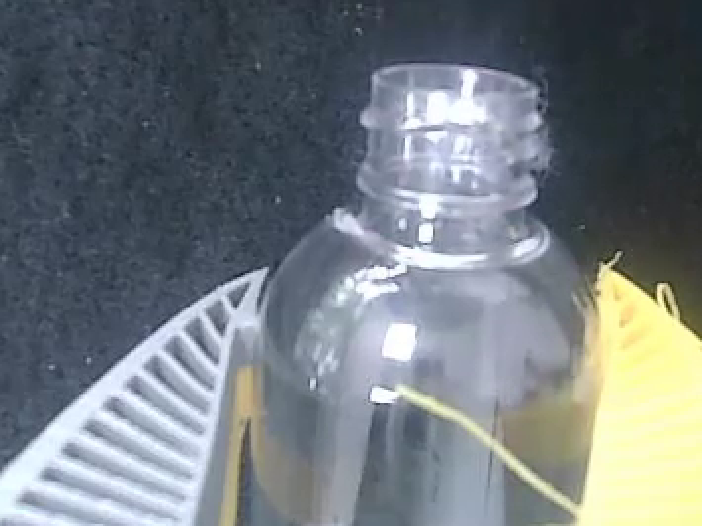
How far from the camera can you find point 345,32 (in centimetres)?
15.0

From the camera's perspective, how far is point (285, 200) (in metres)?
0.15

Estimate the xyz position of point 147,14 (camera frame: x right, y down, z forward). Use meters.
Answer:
(-0.035, -0.042, 0.153)

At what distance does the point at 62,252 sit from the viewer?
6.17 inches

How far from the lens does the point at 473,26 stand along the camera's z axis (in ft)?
0.48

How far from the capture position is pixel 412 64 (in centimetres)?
14.9

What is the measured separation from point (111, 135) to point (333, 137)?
3.8 cm

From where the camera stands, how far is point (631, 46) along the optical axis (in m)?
0.15

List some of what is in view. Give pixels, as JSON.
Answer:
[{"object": "clear plastic bottle", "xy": [428, 386]}]

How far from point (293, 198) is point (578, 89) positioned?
0.05m

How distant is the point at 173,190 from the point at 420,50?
0.158 feet

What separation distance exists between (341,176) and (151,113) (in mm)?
34

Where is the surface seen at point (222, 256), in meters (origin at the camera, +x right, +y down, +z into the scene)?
(-0.022, -0.001, 0.154)

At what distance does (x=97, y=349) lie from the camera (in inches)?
6.19

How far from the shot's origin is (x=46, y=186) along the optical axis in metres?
0.16
